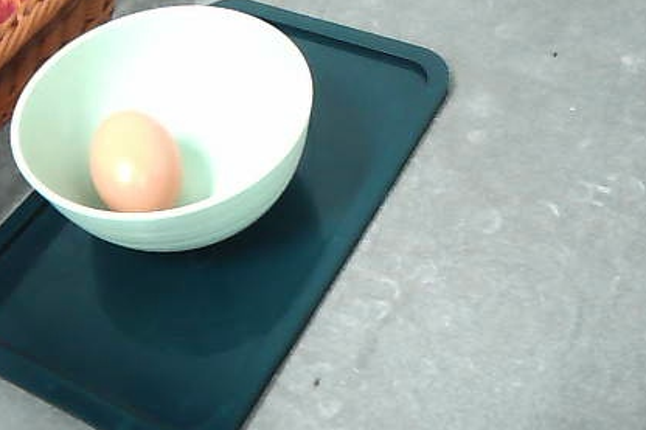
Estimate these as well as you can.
> What gripper opening do I need for the bowl near (238, 90)? A rough figure will do.
Approximately 12 cm
> How far back from the lens is the bowl near (238, 90)? A rough figure will do.
Approximately 34 cm
> the depth at the tray near (253, 322)? A rough figure will do.
Approximately 31 cm
> From the camera, how far is the egg near (134, 160)? A rough figure will do.
Approximately 31 cm
